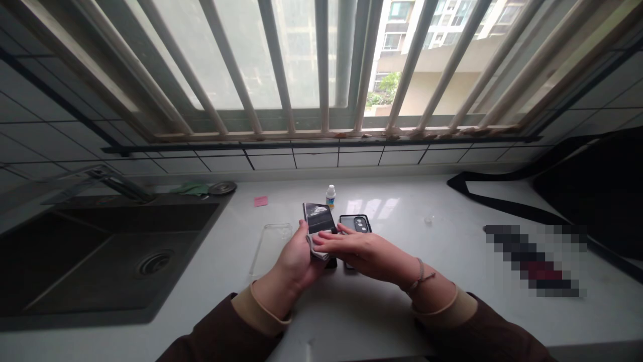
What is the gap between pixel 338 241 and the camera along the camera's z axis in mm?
275

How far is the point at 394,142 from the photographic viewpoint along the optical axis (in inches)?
20.58

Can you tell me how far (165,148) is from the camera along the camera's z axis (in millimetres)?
492

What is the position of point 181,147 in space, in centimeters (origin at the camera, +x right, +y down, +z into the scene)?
(-44.1, -14.0, 48.9)

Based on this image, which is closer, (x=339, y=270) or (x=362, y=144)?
(x=339, y=270)

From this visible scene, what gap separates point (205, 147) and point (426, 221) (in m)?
0.710

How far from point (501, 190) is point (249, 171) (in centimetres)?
85.3

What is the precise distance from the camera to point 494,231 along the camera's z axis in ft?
1.285

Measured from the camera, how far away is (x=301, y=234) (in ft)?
0.974

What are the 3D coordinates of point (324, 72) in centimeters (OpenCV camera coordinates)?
(-0.5, -33.7, 37.4)

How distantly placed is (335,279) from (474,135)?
0.673 meters

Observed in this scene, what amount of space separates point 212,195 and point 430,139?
0.755 m

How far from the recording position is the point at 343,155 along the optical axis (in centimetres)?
55.1

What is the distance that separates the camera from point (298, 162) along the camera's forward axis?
561mm

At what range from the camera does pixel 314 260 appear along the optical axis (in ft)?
0.957

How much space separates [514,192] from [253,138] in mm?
858

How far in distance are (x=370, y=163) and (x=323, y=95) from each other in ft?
1.031

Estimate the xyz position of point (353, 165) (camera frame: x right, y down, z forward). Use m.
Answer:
(0.100, -0.077, 0.582)

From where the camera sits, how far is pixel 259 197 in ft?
1.676
